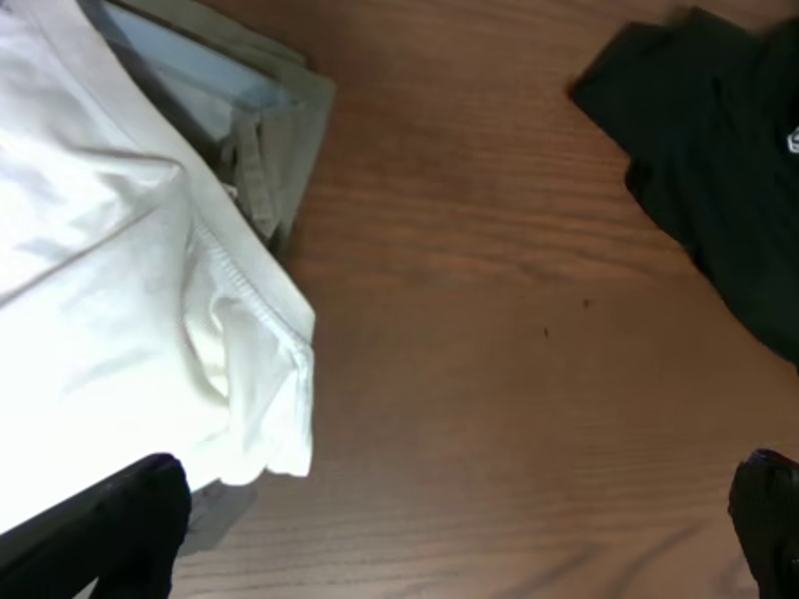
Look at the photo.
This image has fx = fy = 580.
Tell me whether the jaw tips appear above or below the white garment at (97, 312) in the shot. Below.
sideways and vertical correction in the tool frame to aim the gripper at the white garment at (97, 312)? 139 mm to the left / 37 mm down.
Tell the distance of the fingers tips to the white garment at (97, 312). About 188 mm.
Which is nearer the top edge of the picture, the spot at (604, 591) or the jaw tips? The jaw tips.
